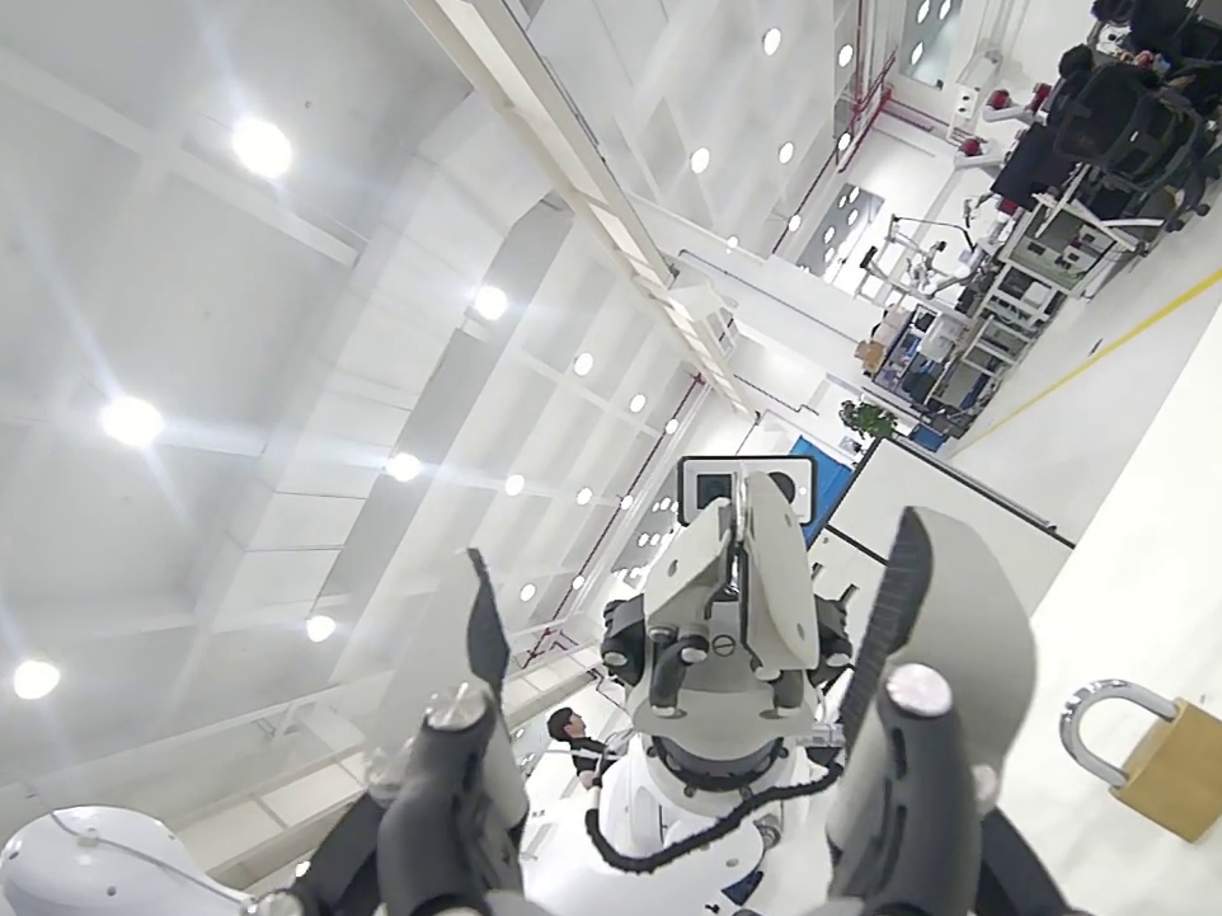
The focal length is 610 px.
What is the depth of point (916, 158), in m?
5.852
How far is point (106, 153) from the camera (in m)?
2.036
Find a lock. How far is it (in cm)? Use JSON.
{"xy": [1175, 767], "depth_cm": 21.1}
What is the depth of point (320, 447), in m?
3.472
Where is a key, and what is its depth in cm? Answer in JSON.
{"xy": [738, 520], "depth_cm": 18.9}
